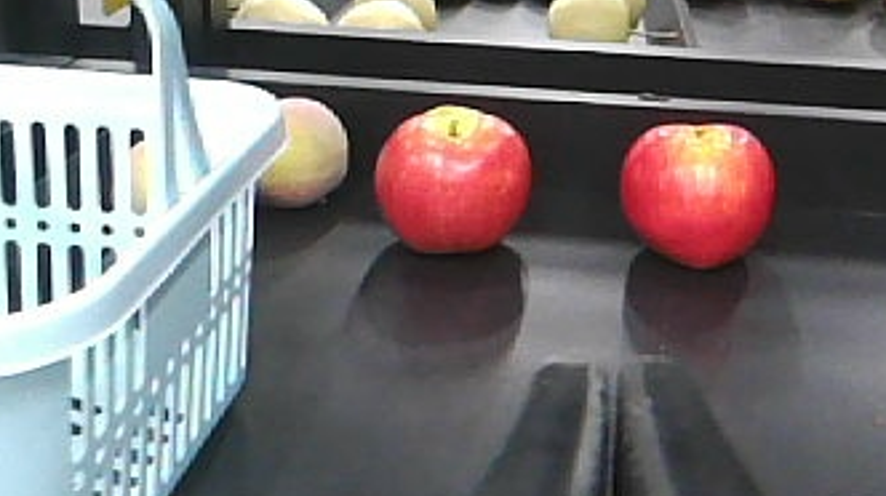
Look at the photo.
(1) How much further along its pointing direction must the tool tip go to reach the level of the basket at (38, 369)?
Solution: The basket at (38, 369): 0.276 m.
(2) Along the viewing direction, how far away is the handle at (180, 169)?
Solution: Somewhere near 0.530 m.
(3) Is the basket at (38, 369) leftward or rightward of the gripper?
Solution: Left, as far as I can tell.
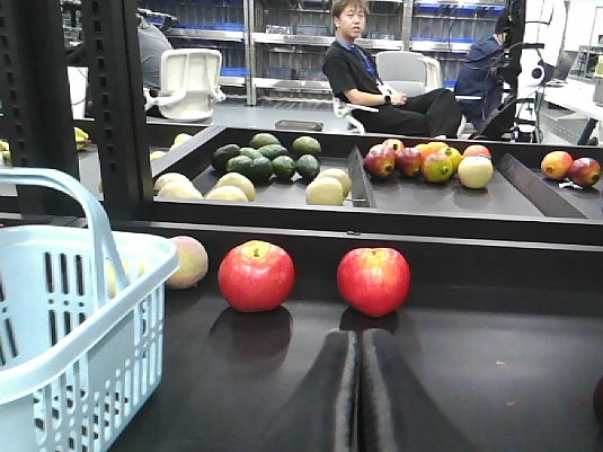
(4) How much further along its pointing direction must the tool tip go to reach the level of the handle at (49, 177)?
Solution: The handle at (49, 177): 0.342 m.
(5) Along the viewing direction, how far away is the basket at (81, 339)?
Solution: Somewhere near 0.386 m.
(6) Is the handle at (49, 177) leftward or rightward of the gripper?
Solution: Left, as far as I can tell.
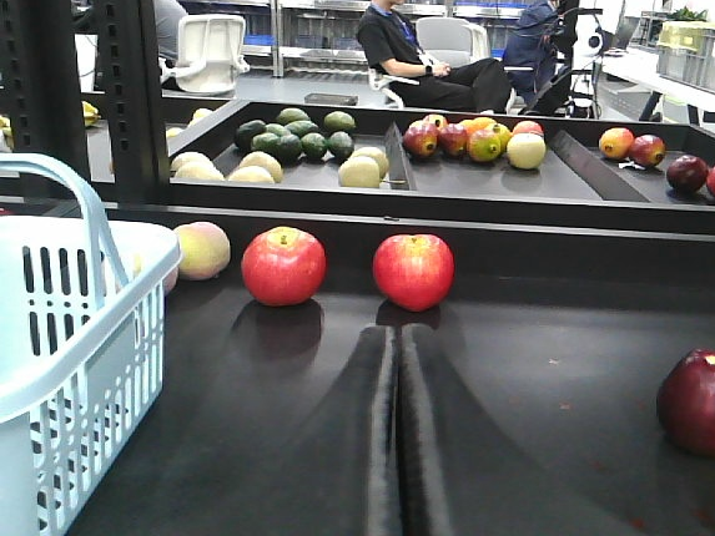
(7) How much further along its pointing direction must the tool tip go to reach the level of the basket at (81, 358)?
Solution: The basket at (81, 358): 0.221 m.
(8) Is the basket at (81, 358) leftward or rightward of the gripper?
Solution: Left, as far as I can tell.
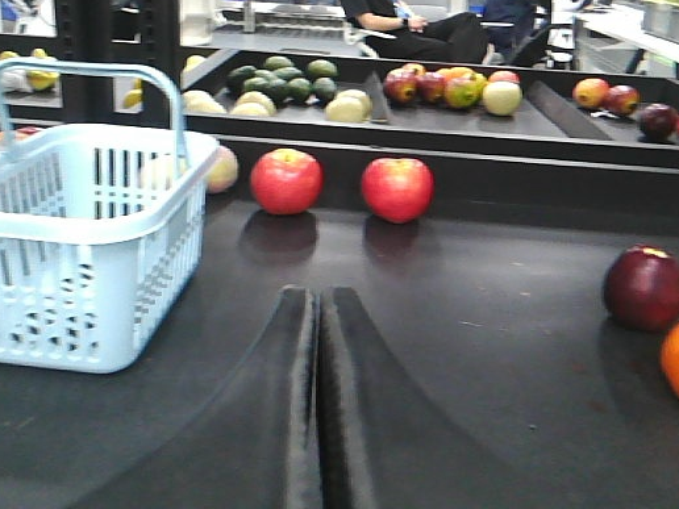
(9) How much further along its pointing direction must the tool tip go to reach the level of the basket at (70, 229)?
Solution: The basket at (70, 229): 0.335 m.
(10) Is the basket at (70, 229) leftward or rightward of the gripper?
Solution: Left, as far as I can tell.
